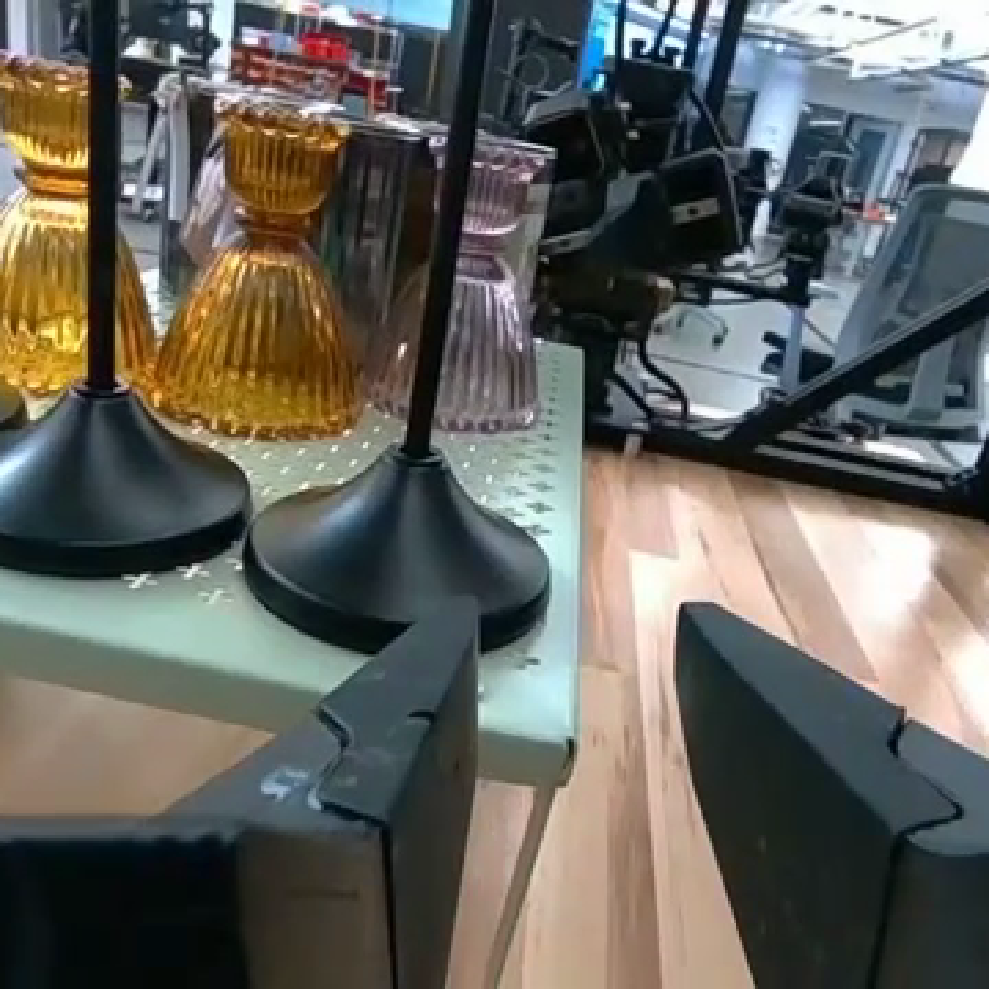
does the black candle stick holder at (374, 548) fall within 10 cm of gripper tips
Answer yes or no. yes
